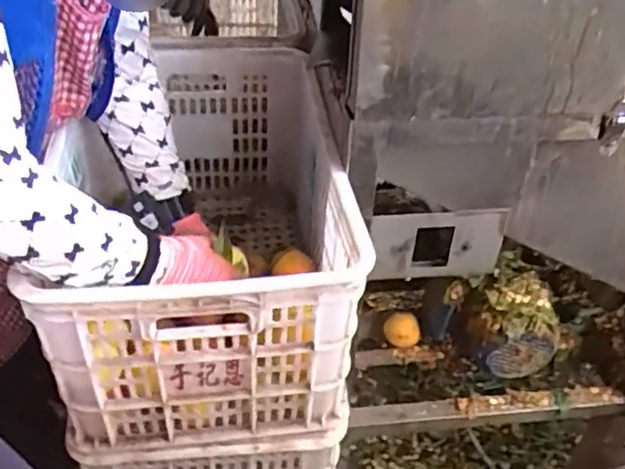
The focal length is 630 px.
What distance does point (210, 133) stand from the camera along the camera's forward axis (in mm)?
1045

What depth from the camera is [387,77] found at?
67.8cm

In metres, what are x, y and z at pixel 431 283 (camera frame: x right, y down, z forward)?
(0.219, 0.091, 1.159)

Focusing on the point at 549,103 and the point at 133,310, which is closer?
the point at 133,310

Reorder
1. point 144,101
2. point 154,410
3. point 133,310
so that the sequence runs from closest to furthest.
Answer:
point 133,310 < point 154,410 < point 144,101

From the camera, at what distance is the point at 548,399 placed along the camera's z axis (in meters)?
1.163

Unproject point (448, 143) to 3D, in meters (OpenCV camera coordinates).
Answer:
(0.162, -0.108, 0.759)

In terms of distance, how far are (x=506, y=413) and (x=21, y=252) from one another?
2.994 ft

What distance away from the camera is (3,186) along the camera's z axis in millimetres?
510

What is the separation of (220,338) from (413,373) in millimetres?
1200

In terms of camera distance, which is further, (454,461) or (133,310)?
(454,461)

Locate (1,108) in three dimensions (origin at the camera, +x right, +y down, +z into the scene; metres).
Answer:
(-0.250, -0.101, 0.510)

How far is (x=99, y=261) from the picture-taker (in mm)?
614

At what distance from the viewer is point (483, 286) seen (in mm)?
1128

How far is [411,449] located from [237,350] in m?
1.055

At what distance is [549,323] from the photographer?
111.5 centimetres

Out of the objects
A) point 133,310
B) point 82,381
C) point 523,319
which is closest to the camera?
point 133,310

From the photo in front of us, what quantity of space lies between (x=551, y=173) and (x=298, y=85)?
383 mm

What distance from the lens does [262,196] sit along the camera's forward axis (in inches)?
44.81

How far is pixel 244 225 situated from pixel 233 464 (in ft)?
1.343

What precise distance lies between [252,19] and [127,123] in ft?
2.232

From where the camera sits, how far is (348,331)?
705 mm

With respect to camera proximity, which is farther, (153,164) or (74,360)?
(153,164)
